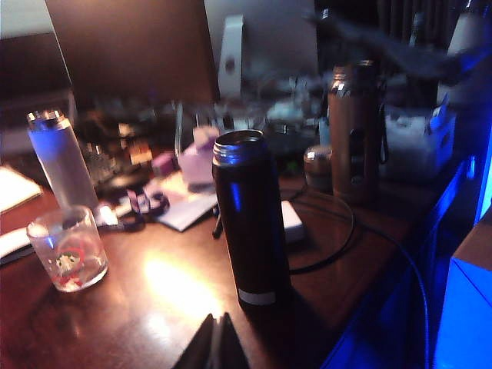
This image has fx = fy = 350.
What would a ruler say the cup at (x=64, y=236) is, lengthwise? Around 0.117 metres, longest side.
